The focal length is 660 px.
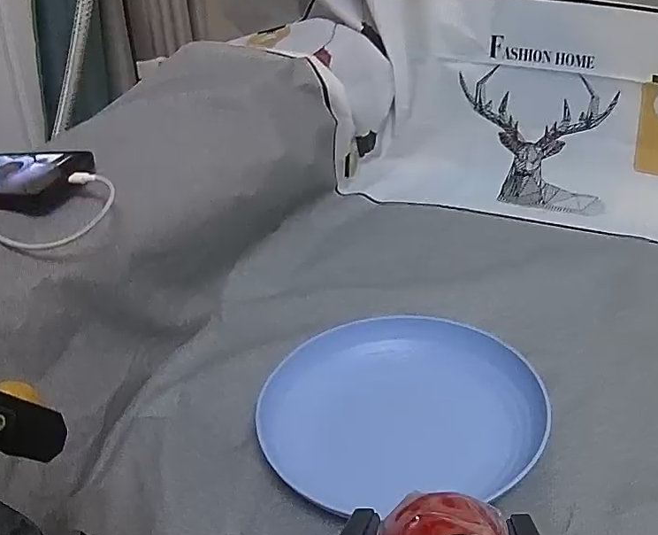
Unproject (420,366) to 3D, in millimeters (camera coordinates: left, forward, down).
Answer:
(-70, 499, 75)

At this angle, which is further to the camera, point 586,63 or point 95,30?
point 95,30

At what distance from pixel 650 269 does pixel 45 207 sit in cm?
53.8

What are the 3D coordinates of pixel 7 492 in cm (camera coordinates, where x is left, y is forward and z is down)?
(20.1, 35.4, 12.5)

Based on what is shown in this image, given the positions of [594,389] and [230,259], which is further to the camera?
[230,259]

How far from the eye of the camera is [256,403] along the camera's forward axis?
45.1 centimetres

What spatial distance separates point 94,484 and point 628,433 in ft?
1.232

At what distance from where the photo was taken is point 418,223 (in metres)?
0.711

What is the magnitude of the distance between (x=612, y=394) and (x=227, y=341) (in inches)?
12.33

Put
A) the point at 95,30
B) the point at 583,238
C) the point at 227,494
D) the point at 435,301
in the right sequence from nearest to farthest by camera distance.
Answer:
the point at 227,494 → the point at 435,301 → the point at 583,238 → the point at 95,30

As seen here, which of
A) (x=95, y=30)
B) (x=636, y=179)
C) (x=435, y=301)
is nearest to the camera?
(x=435, y=301)

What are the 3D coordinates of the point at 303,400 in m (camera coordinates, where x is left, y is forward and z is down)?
(0.019, 0.474, 0.095)

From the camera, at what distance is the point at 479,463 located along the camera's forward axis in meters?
0.408

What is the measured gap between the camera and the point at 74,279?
43.7cm

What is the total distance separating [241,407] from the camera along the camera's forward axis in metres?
0.483

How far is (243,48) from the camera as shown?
28.63 inches

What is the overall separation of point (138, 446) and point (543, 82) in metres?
0.606

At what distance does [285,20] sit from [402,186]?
341 millimetres

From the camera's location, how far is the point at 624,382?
0.465 m

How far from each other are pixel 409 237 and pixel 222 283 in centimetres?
20.4

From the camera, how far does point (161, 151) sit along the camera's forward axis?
1.786 ft

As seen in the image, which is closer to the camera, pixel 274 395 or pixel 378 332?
pixel 274 395

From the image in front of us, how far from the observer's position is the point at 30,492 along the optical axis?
36.9 centimetres
